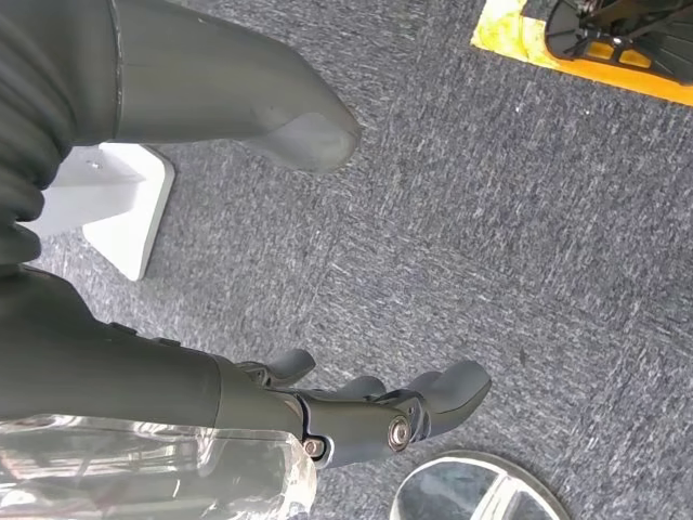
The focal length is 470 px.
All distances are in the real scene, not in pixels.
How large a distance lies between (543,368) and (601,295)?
0.15 metres

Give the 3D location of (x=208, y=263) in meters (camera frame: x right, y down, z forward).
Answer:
(-0.318, 0.009, 1.091)

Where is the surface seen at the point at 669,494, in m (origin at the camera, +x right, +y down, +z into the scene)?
(0.462, 0.335, 0.639)

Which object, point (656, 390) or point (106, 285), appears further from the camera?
point (106, 285)

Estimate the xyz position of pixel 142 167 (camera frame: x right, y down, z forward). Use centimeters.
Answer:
(-48.8, -22.2, 113.3)

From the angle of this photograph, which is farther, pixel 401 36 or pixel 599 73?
pixel 401 36

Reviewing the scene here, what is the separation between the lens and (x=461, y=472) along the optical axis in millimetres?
794

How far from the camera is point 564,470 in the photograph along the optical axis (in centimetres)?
71.3

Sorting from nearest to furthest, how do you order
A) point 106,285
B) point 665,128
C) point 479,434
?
point 665,128, point 479,434, point 106,285

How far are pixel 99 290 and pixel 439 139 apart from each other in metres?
1.04

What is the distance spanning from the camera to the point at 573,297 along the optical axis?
0.70m

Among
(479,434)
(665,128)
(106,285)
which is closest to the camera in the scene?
(665,128)

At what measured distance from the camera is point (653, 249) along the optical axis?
63.9cm

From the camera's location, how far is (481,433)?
780 millimetres

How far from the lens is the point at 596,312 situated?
681 mm

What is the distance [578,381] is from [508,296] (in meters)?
0.17

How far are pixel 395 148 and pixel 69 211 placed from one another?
709 mm

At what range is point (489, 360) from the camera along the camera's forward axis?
0.77 m

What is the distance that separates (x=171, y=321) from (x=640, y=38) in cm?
109.3

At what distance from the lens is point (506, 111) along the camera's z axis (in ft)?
2.42

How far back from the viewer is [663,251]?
0.63 meters

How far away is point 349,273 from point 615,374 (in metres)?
0.48
